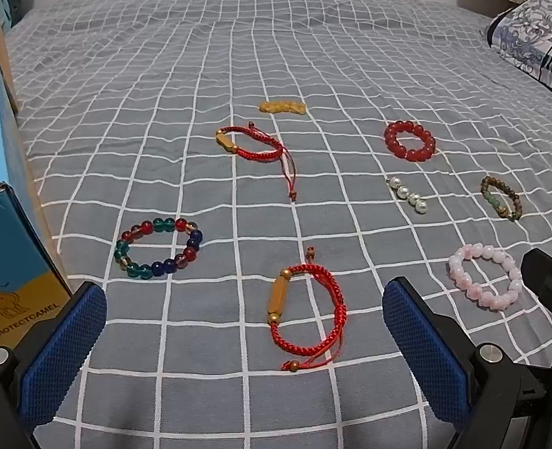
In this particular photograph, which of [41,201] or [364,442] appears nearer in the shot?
[364,442]

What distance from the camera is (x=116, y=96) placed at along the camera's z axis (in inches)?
16.57

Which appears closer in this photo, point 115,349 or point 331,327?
point 115,349

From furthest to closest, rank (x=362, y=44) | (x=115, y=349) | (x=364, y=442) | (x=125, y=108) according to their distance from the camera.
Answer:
(x=362, y=44) > (x=125, y=108) > (x=115, y=349) > (x=364, y=442)

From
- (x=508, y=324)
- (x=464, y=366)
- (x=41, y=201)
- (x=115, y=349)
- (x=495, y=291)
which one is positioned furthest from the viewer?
(x=41, y=201)

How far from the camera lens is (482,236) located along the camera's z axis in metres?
0.281

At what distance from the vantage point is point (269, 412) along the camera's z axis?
16.7 centimetres

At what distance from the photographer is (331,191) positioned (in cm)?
30.7

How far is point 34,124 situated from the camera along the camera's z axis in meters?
0.362

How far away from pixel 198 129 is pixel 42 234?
0.233 metres

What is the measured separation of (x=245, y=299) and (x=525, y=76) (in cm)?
99.3

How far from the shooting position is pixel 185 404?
167 mm

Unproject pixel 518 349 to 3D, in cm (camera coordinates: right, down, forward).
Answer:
(18.0, 9.6, 19.3)

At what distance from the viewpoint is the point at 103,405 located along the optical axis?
6.21 inches

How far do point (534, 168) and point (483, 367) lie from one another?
1.460ft

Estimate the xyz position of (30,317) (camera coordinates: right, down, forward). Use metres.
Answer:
(-0.152, 0.063, 0.169)

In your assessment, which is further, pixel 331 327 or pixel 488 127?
pixel 488 127

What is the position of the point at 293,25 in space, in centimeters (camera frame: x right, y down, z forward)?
(5.5, -51.4, 78.0)

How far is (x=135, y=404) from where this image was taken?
6.37 inches

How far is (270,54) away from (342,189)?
42.2 centimetres

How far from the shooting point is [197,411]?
16.4 cm

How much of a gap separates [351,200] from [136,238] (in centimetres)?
18.6

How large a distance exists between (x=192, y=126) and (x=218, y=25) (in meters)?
0.541
